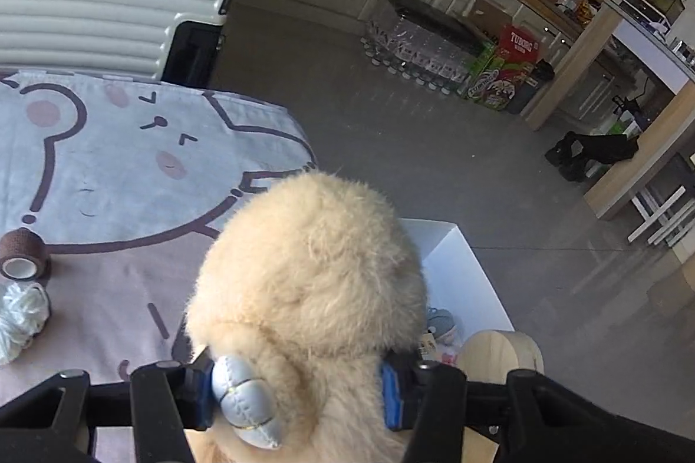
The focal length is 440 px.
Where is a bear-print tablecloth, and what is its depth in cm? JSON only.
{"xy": [76, 167], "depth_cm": 42.7}
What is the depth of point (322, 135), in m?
0.99
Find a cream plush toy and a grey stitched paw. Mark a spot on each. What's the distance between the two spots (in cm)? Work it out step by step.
Cream plush toy: pixel (306, 285), depth ≈ 11.6 cm
Grey stitched paw: pixel (247, 403), depth ≈ 10.1 cm
Difference in the image plane ≈ 3.1 cm
Depth difference = 11.6 − 10.1 = 1.5 cm
Distance = √(difference in the image plane² + depth difference²) = √(3.1² + 1.5²) = 3.4 cm
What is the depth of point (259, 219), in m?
0.12
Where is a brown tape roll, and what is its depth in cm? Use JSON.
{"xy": [20, 255], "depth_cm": 30.2}
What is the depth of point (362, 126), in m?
1.10
